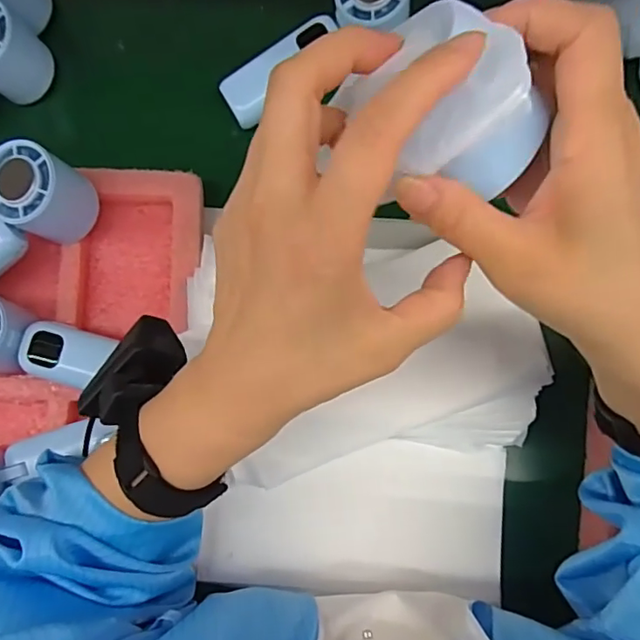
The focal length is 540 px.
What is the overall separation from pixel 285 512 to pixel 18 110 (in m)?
0.40

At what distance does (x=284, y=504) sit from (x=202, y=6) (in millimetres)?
408

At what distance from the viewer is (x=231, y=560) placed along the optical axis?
37.1cm

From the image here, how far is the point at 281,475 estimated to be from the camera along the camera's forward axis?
38.3cm

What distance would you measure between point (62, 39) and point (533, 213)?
0.42 m

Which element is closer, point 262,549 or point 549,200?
point 549,200

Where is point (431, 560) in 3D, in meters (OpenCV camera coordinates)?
(0.083, 0.181, 0.387)

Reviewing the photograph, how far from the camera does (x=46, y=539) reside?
0.799 ft

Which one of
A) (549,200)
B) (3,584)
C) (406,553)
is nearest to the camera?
(549,200)

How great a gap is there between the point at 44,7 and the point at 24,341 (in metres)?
0.27

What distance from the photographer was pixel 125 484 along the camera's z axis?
25.4 cm

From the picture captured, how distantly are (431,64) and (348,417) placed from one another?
9.96 inches

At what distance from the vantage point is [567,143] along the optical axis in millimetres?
207

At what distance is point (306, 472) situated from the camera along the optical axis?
1.284ft

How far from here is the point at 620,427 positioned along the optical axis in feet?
0.99

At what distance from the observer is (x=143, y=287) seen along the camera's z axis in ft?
1.33

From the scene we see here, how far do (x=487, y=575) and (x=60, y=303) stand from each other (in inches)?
14.65

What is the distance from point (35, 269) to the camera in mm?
385

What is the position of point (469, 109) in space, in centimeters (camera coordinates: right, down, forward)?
(4.7, -6.7, 19.0)

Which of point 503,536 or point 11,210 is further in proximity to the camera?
point 503,536

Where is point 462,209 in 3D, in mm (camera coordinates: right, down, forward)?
(53, -40, 217)

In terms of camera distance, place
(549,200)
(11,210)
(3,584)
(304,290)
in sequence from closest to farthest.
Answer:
(304,290) < (549,200) < (3,584) < (11,210)

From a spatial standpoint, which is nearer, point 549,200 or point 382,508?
point 549,200
